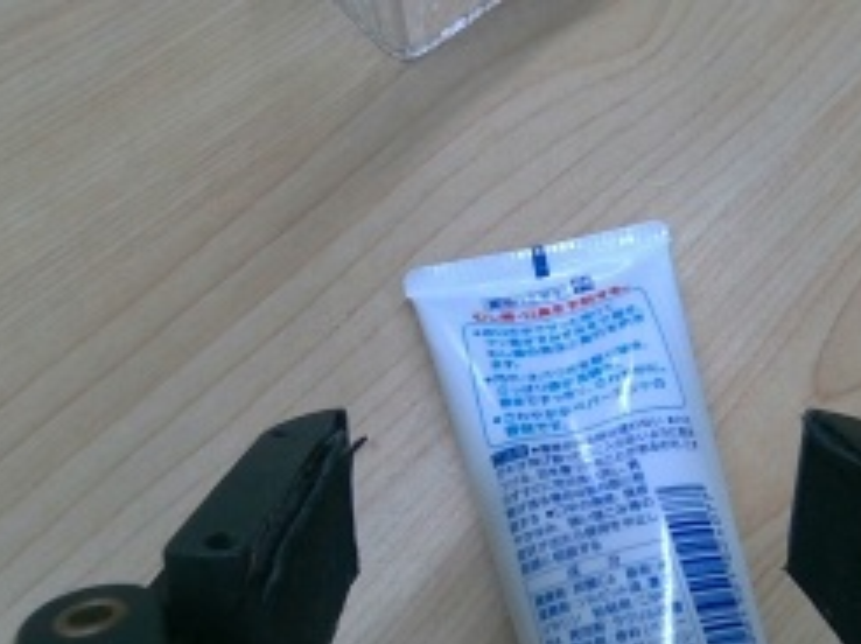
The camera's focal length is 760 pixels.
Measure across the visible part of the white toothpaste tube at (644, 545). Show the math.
Actual span ≈ 4.4 cm
Edge pixels: (506, 581), (733, 522)
Apparent span = √((733 - 506)² + (581 - 522)²) = 235 px
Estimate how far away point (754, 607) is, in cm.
14.0
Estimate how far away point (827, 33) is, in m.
0.200
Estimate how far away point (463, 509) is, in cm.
16.6
